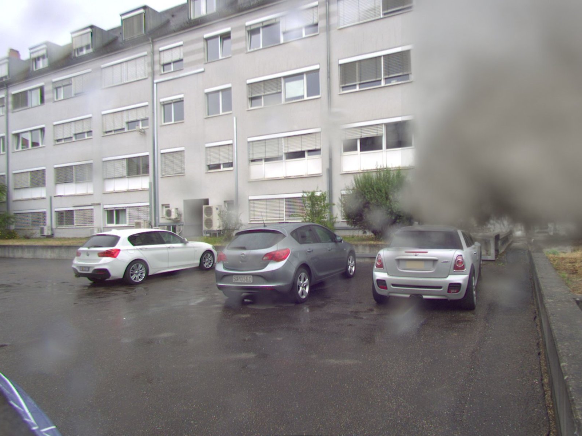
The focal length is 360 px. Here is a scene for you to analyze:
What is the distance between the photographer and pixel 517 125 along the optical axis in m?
13.9

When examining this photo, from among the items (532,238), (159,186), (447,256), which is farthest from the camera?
(159,186)

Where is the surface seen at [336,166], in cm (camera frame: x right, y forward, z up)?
(218, 1729, 240)

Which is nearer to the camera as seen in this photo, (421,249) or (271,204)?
(421,249)

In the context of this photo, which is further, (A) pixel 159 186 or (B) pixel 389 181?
(A) pixel 159 186

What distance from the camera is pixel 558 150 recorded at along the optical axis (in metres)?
13.2

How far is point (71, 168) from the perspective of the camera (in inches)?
1043

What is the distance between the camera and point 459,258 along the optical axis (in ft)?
18.4

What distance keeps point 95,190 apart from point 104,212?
162 centimetres

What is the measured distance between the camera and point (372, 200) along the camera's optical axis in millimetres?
11533

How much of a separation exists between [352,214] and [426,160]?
506 cm

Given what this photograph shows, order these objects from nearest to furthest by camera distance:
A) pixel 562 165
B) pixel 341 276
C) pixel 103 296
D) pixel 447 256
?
1. pixel 447 256
2. pixel 341 276
3. pixel 562 165
4. pixel 103 296

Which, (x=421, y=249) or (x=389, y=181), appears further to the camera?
(x=389, y=181)

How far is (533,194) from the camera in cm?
1362

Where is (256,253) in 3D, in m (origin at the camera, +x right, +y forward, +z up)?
(-0.61, 6.51, -0.61)

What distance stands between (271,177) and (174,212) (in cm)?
638

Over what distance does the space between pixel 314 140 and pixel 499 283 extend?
12.1m

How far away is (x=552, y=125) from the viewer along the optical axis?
13.3 metres

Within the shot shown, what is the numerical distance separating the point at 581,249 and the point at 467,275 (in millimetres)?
4710

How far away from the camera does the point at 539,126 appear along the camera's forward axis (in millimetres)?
13523

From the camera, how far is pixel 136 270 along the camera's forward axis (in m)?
9.69

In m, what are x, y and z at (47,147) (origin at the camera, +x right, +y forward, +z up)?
(-17.99, 27.60, 5.07)

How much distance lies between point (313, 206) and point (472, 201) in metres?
6.64
